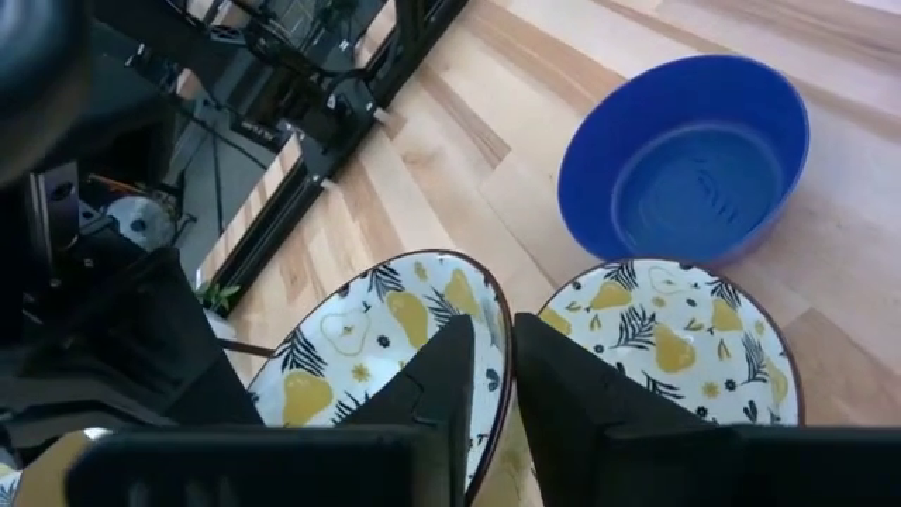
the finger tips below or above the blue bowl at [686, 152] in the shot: Below.
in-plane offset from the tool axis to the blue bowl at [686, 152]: Right by 13.0 centimeters and up by 2.2 centimeters.
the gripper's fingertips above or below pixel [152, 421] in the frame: Above.
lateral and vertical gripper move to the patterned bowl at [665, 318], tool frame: Right by 9.8 centimeters and down by 5.3 centimeters.
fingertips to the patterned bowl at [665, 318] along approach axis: 11.2 centimeters.
